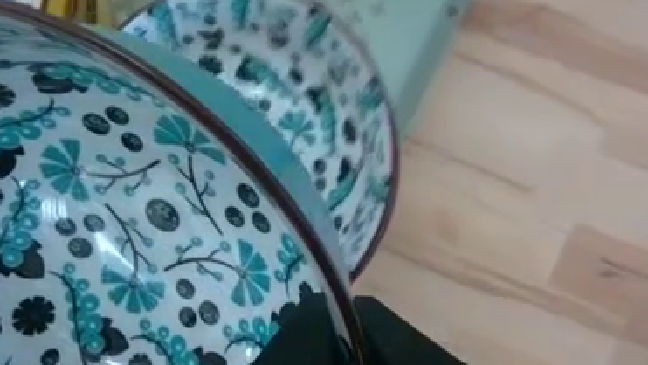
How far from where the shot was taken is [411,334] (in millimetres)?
87

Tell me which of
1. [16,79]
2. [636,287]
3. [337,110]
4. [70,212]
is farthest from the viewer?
[636,287]

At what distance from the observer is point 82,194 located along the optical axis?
0.474 feet

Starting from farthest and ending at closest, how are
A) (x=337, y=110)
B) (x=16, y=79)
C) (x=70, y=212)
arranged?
(x=337, y=110)
(x=70, y=212)
(x=16, y=79)

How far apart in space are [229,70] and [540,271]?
24.7cm

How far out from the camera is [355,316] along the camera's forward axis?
9.3cm

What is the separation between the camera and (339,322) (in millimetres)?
91

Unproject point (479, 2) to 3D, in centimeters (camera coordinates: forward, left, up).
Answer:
(38.1, -9.9, 11.4)

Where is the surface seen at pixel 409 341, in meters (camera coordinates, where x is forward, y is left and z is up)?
(0.084, -0.013, -0.024)

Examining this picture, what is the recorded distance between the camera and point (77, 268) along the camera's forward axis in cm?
14.8

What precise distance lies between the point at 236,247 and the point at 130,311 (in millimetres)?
37

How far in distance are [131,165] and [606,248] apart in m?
0.31

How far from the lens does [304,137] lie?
20.9 centimetres

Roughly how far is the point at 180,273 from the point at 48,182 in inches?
1.63

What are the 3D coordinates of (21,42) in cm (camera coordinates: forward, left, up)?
(11.5, 6.2, 2.9)

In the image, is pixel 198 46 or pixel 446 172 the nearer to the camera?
pixel 198 46

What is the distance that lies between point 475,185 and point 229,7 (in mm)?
223

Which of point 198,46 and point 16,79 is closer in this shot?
point 16,79

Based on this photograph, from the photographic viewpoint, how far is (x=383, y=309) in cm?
9.9

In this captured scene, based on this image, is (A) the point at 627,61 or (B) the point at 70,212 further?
(A) the point at 627,61

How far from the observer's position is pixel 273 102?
210 mm

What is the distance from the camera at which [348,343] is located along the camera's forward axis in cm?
9.1

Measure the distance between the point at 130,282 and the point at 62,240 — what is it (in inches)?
0.84
